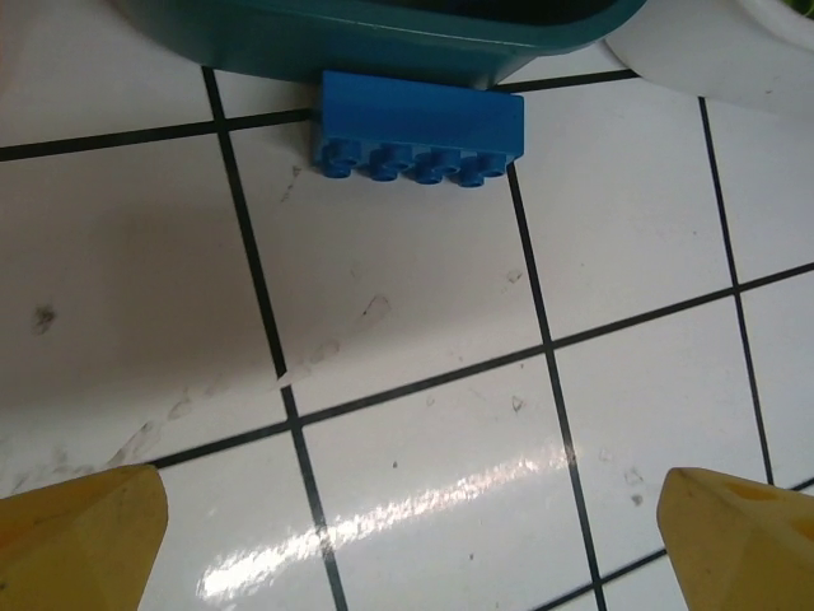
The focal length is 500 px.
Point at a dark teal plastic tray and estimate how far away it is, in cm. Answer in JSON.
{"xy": [277, 38], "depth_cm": 12.4}
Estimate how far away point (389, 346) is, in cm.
17.7
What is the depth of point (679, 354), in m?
0.215
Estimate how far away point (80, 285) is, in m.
0.150
